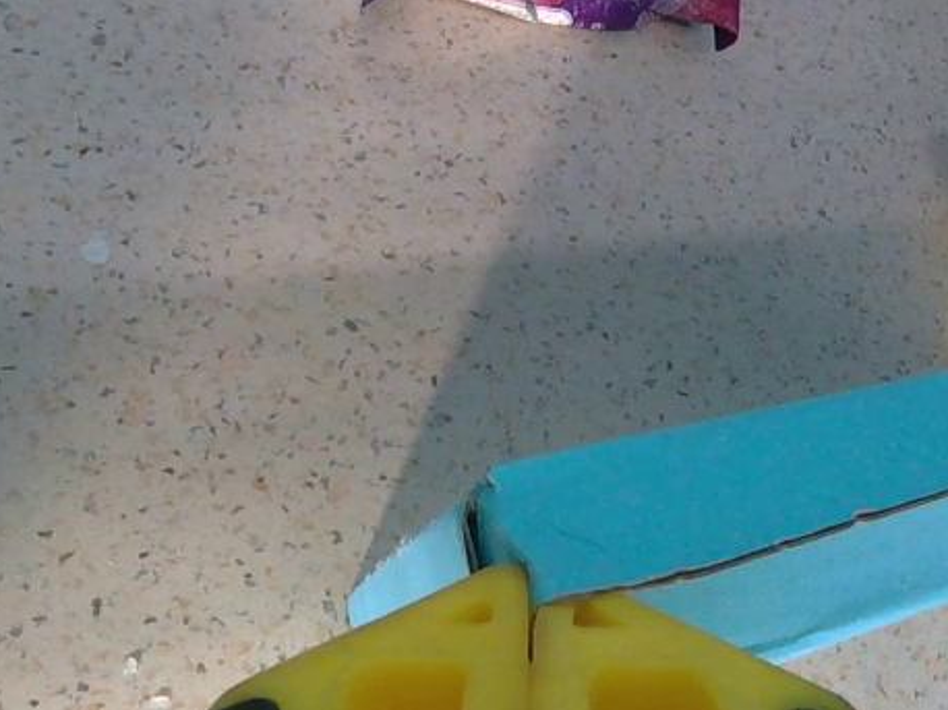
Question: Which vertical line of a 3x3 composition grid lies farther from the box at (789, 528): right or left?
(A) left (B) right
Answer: (A)

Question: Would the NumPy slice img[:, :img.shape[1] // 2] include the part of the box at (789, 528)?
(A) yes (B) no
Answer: (B)

